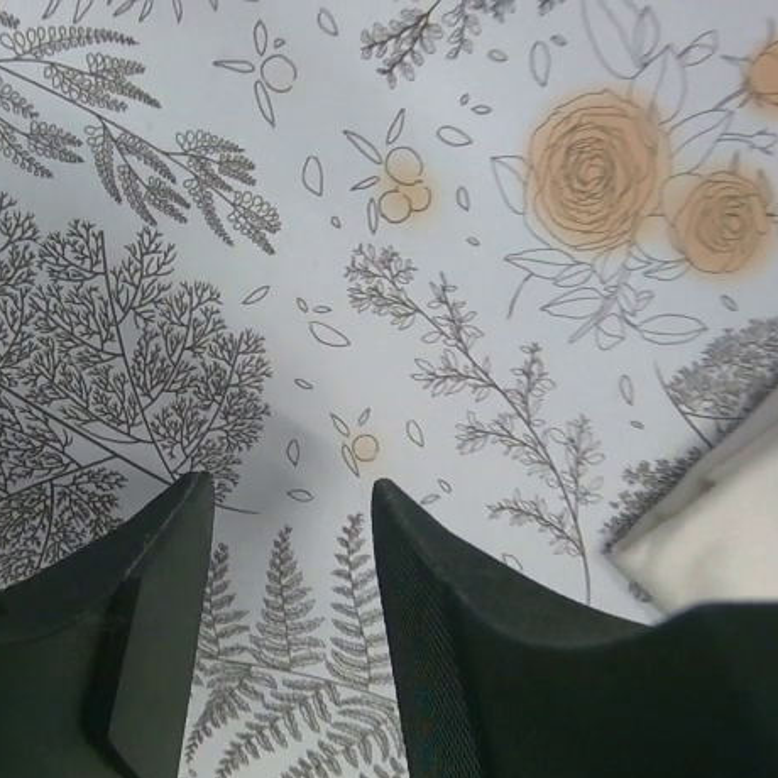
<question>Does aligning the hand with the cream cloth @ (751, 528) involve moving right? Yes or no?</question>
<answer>Yes</answer>
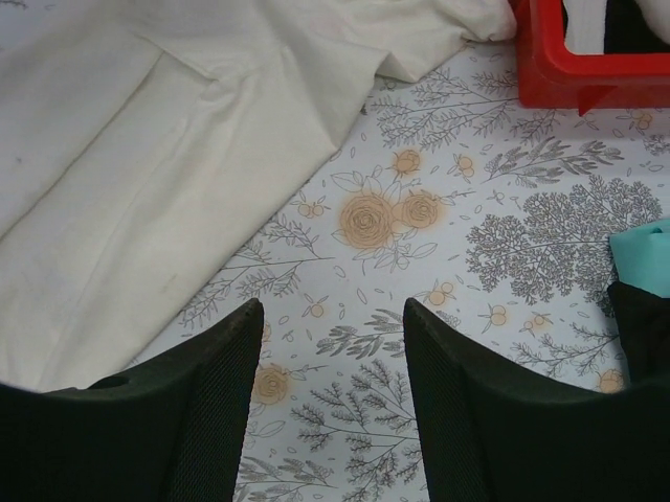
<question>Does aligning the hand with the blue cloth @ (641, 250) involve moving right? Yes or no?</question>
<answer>Yes</answer>
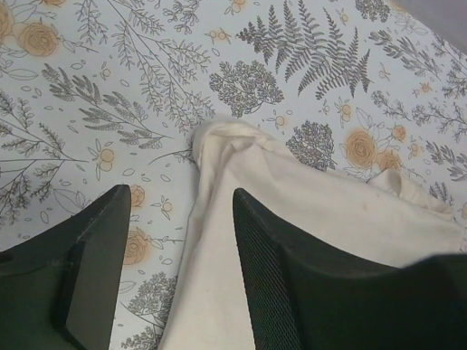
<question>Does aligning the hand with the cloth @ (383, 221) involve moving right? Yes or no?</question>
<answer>Yes</answer>
